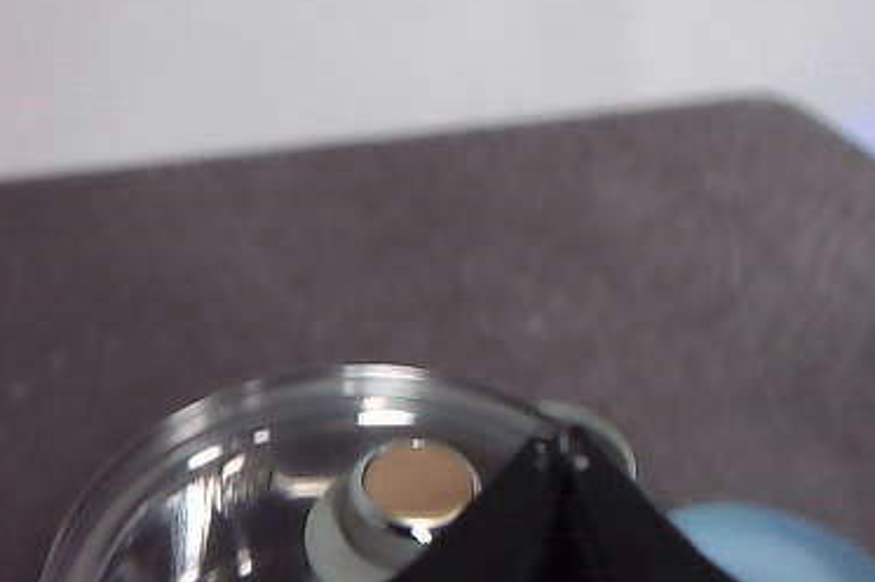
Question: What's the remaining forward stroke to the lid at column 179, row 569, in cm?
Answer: Approx. 22.0 cm.

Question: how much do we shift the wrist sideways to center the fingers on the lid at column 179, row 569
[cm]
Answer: Left: 14.3 cm.

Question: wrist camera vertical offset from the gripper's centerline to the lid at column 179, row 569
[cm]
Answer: Down: 18.2 cm.

